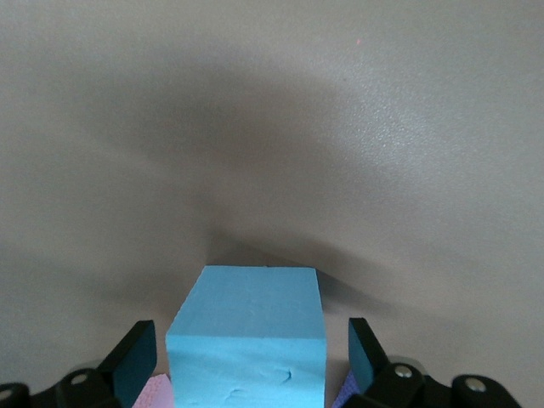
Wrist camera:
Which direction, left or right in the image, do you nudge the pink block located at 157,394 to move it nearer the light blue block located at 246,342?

right

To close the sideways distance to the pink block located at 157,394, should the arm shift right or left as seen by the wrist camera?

left

